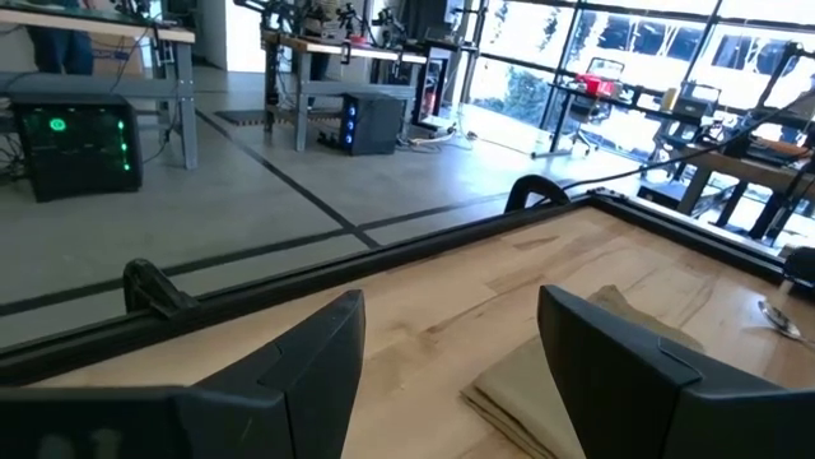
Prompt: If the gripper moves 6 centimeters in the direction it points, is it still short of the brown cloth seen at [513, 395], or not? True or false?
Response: true

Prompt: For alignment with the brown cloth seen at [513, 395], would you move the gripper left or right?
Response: right

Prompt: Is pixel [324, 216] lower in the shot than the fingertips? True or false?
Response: false

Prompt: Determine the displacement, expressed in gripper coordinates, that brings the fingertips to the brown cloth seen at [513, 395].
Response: right by 6.4 centimeters / down by 15.8 centimeters / forward by 14.6 centimeters

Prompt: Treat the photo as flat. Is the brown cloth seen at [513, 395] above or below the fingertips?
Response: below

